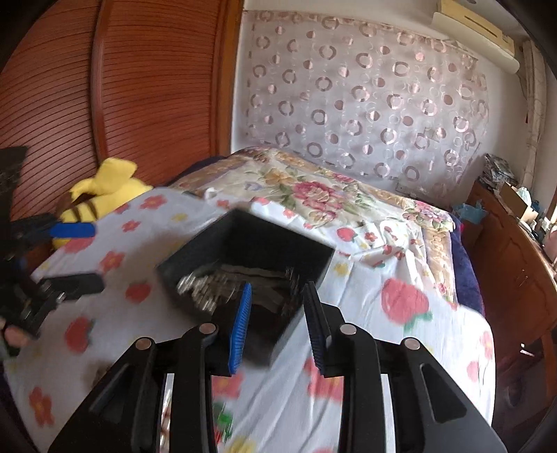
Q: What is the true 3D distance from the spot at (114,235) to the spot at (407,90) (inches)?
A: ~80.0 in
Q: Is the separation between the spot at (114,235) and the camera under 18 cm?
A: No
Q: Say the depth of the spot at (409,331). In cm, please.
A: ~19.9 cm
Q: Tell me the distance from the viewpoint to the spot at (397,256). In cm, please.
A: ~53.4 cm
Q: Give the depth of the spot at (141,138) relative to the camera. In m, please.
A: ~0.727 m
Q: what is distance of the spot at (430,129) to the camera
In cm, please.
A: ~131.1 cm
